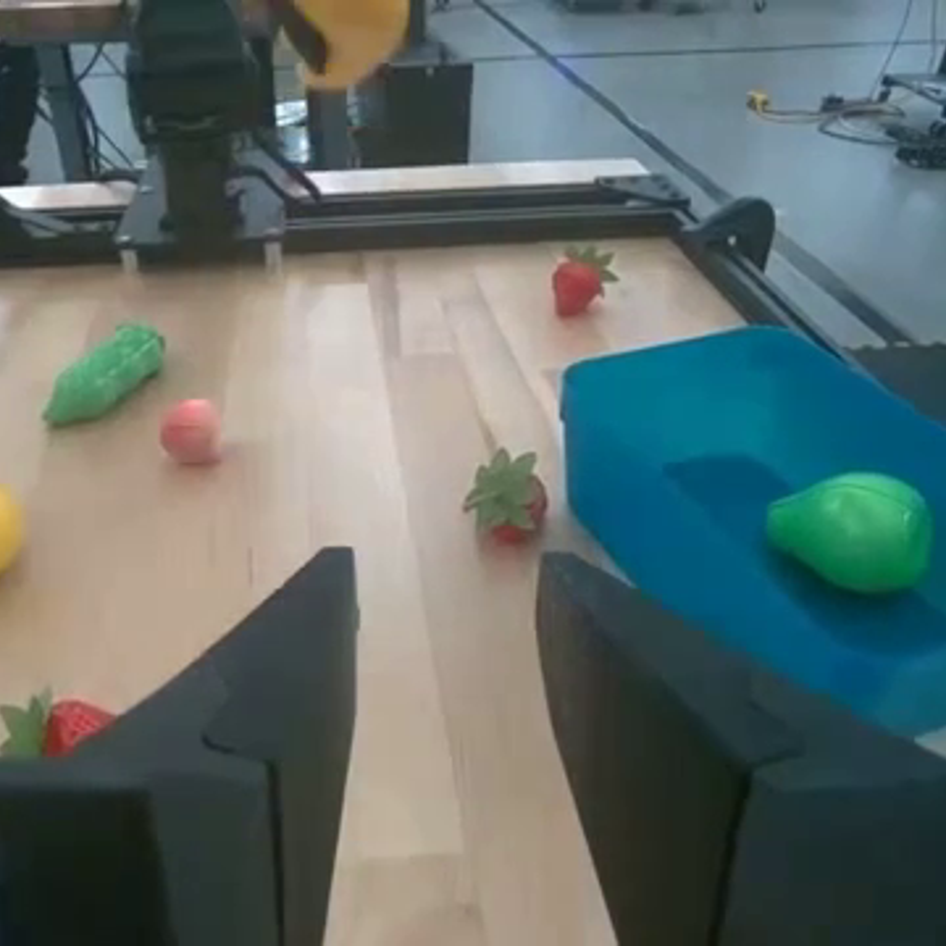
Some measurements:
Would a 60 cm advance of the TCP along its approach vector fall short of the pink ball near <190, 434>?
No
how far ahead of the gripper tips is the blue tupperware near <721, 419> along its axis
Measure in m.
0.315 m.
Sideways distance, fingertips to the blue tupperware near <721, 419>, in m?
0.168 m right.
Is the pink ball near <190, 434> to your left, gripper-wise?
Yes
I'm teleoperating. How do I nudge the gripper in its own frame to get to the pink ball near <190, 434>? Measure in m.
0.099 m left / 0.080 m down / 0.315 m forward.
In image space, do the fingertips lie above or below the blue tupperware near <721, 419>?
Below.
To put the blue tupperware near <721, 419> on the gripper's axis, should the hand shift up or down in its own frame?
Down.
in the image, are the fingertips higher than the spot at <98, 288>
No.
